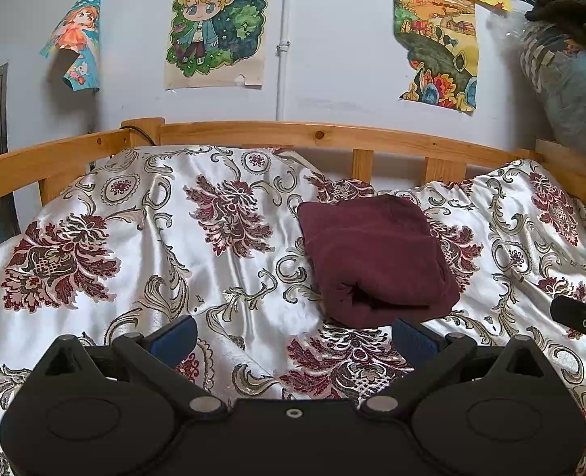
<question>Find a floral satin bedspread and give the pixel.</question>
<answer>138,257</answer>
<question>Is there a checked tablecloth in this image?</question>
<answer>No.</answer>
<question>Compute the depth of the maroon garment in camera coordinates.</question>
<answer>33.9 cm.</answer>
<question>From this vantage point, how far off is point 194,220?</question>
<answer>41.4 cm.</answer>
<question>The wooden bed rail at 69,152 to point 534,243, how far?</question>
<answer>85.1 cm.</answer>
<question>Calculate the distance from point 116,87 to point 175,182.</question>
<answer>50.3 cm.</answer>
